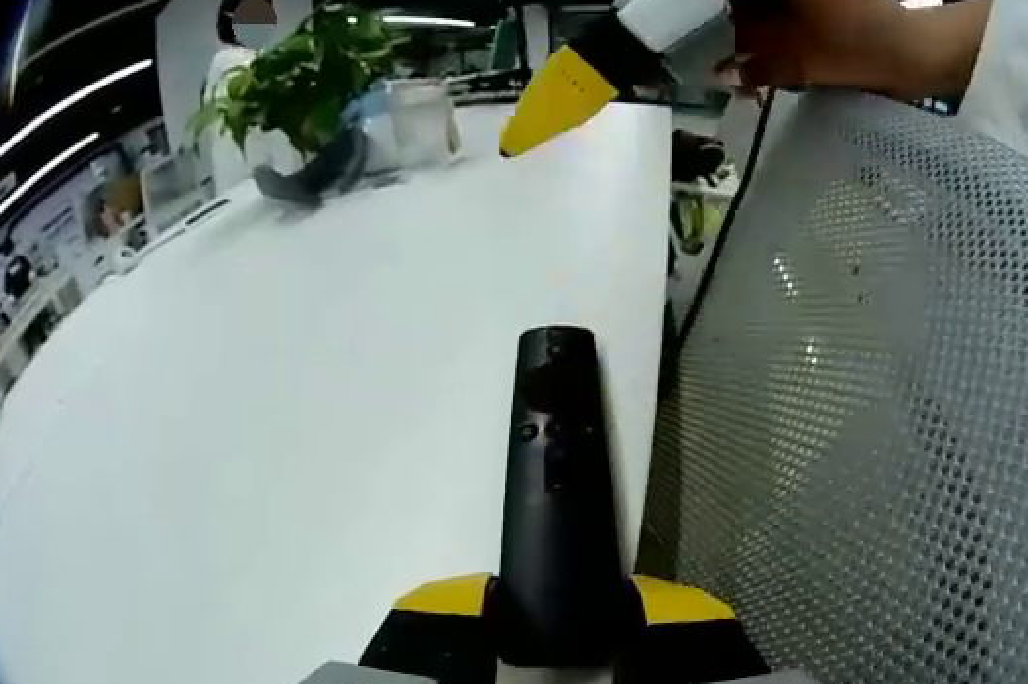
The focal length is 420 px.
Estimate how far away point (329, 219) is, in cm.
40.7
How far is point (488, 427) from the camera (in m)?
0.181
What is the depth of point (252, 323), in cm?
25.4
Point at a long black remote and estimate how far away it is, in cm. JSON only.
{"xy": [561, 596], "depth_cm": 9.9}
